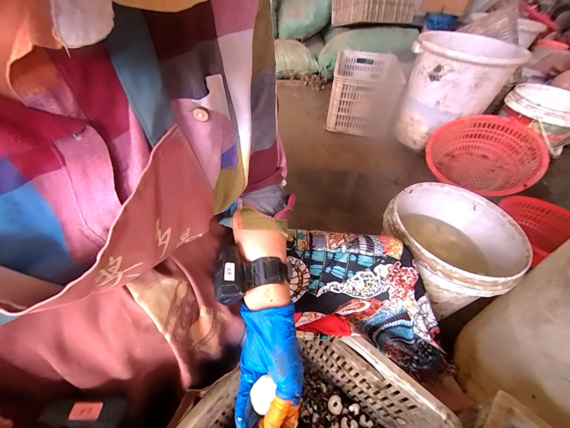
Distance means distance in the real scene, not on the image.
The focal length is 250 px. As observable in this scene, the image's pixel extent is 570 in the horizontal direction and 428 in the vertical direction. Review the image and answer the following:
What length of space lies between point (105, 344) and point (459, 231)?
2.647ft

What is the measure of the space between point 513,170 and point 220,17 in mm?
1427

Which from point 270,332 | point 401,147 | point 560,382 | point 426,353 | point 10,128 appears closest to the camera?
point 10,128

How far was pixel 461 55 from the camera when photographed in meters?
1.12

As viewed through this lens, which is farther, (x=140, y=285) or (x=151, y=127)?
(x=140, y=285)

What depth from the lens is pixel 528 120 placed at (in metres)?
1.08

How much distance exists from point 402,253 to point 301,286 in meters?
0.18

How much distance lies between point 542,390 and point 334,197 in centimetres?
84.6

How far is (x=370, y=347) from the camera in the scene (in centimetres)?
42.3

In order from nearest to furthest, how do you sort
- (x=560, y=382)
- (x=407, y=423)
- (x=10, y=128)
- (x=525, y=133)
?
(x=10, y=128) < (x=560, y=382) < (x=407, y=423) < (x=525, y=133)

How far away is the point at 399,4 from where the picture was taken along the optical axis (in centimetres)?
213.2

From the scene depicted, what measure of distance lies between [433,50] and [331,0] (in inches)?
54.56

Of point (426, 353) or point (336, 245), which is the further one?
point (426, 353)

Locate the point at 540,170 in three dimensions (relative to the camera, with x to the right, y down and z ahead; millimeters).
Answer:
(1007, -173, 974)

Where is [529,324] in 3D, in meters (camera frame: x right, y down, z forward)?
(0.429, 0.194, 0.433)

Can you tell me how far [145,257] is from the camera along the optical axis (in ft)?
0.67

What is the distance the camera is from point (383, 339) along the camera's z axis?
502mm

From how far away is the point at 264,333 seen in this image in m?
0.29

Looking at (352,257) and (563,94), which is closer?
(352,257)

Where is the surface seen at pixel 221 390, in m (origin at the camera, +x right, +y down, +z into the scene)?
(-0.097, 0.267, 0.373)

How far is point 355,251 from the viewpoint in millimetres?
422

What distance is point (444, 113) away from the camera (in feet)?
4.24

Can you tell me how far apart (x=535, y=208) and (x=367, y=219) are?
0.64 metres
